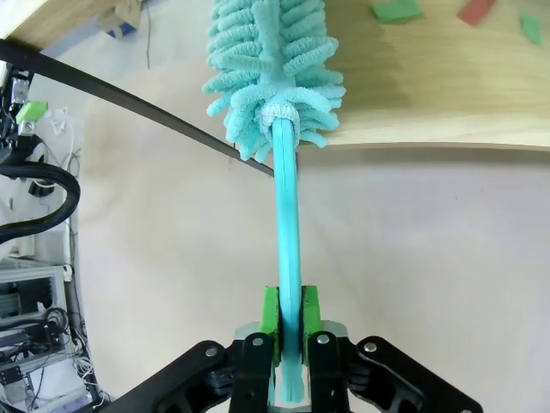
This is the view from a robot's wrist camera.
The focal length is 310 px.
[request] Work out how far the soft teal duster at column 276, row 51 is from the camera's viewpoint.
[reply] 13.5cm or so.
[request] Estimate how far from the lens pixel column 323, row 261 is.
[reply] Close to 36.7cm.
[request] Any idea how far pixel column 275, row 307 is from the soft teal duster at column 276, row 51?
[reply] Roughly 11.6cm.
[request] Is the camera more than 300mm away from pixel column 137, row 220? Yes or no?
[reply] Yes.
